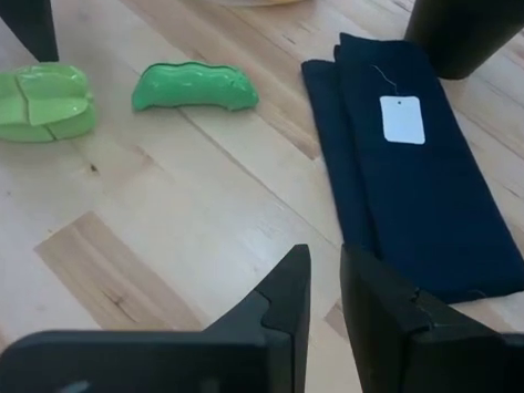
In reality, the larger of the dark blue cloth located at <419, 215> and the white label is the dark blue cloth.
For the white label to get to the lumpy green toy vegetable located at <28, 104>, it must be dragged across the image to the left.
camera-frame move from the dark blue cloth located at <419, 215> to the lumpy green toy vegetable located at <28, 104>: 25.3 centimetres left, 6.9 centimetres up and 4.9 centimetres back
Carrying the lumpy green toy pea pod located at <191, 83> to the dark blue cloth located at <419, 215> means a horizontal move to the right in the frame.
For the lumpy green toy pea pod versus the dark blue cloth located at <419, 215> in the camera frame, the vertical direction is up.
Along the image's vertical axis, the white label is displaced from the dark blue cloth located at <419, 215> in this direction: up.
